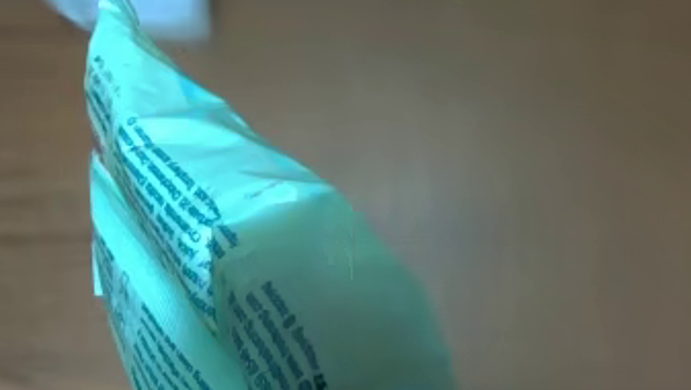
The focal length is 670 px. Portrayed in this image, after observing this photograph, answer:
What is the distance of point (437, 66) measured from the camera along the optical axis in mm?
419

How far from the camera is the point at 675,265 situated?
39.9 cm

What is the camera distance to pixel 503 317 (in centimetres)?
38.7

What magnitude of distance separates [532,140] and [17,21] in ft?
1.090

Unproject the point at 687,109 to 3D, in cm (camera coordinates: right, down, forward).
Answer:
(21.2, -5.3, 42.1)

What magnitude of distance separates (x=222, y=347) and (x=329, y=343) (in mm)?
19

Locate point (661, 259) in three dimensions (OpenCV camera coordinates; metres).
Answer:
(0.185, 0.038, 0.399)

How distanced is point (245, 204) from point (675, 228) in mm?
377

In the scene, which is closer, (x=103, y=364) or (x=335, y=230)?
(x=335, y=230)

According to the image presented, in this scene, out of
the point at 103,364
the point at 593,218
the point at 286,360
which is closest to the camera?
the point at 286,360

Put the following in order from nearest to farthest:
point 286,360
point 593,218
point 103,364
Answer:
point 286,360 → point 103,364 → point 593,218

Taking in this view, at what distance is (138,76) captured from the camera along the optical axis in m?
0.112

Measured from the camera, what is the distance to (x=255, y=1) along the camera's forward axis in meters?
0.422

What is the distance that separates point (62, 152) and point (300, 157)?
144mm

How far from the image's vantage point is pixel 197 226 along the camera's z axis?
9.1 cm

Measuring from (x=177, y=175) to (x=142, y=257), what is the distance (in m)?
0.019

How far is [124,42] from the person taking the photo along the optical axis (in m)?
0.117

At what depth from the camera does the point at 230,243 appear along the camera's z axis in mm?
87

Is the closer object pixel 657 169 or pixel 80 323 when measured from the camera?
pixel 80 323

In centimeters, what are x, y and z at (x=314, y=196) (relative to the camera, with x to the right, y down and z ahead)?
(-0.4, 0.0, 9.3)

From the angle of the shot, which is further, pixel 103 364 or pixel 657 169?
pixel 657 169

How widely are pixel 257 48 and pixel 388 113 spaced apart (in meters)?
0.092

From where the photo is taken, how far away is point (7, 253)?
1.247 feet
